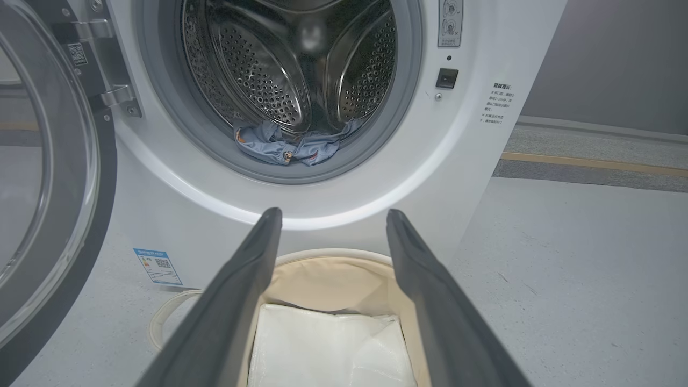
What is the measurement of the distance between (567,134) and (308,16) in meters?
1.300

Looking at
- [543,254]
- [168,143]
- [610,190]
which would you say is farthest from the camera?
[610,190]

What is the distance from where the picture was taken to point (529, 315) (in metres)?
0.598

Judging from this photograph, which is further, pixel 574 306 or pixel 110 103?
pixel 574 306

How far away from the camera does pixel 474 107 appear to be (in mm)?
309

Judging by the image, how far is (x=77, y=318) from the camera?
51.0 centimetres

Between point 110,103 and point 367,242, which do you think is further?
point 367,242

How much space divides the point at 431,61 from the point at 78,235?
38.1 cm

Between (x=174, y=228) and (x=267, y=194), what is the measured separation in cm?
18.0

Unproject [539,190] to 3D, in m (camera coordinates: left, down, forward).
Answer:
(-0.807, 0.014, 1.056)

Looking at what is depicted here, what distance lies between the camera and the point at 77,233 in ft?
0.691

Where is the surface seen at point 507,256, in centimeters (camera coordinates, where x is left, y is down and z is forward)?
(-47.7, 20.1, 75.0)

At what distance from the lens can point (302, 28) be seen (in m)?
0.583

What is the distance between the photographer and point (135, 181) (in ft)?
1.278

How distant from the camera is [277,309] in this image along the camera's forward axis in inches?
17.09

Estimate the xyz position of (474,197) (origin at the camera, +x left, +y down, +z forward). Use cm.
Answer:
(-19.4, 1.5, 38.5)

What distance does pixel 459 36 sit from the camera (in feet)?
0.924

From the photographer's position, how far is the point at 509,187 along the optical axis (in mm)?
1063

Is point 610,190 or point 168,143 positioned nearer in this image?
point 168,143

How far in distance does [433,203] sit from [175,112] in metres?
0.380

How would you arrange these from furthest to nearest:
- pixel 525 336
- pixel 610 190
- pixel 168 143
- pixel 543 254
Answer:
pixel 610 190
pixel 543 254
pixel 525 336
pixel 168 143

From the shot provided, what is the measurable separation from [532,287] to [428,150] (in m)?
0.571

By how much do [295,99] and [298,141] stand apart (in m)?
0.296
